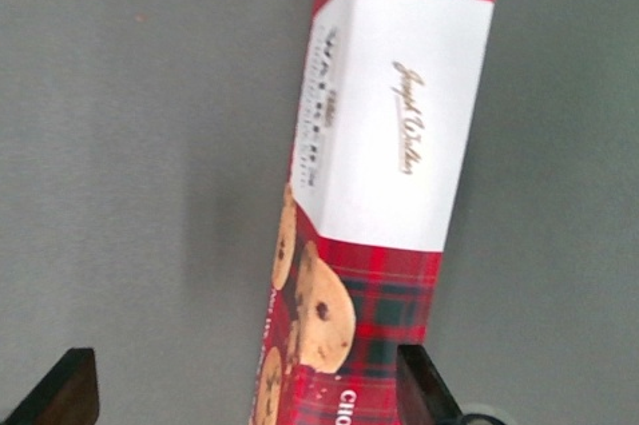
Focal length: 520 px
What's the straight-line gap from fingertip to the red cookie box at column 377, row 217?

61 mm

